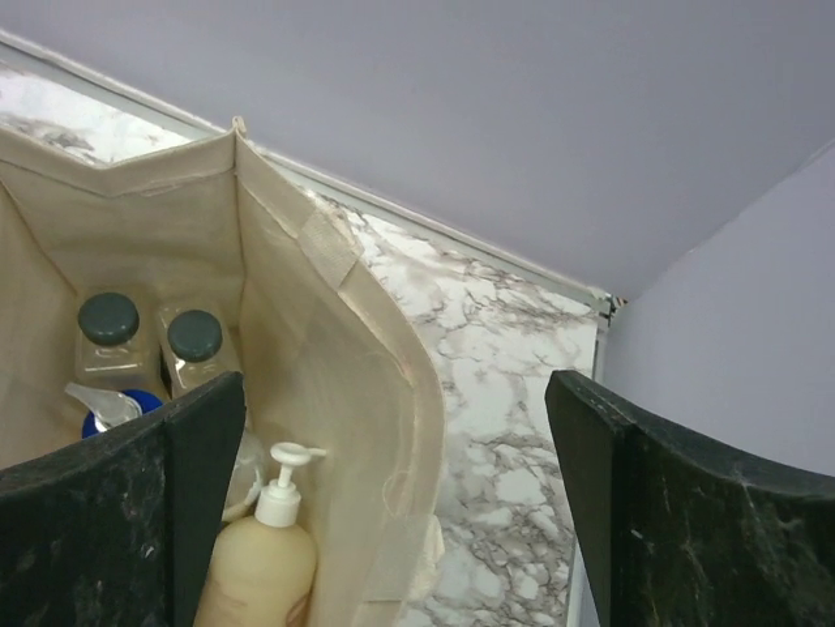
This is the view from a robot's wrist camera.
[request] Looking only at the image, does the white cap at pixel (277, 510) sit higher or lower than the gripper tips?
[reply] Lower
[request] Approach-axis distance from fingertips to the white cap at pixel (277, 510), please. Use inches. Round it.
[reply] 2 in
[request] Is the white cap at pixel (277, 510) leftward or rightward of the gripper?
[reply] Left
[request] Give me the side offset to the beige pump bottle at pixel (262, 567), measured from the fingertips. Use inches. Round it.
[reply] Left: 4 in
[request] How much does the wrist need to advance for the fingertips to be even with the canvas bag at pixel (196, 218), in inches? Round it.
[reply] 7 in
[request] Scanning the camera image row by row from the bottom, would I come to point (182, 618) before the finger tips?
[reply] Yes
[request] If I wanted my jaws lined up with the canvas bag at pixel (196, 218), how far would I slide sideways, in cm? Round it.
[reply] Left: 13 cm
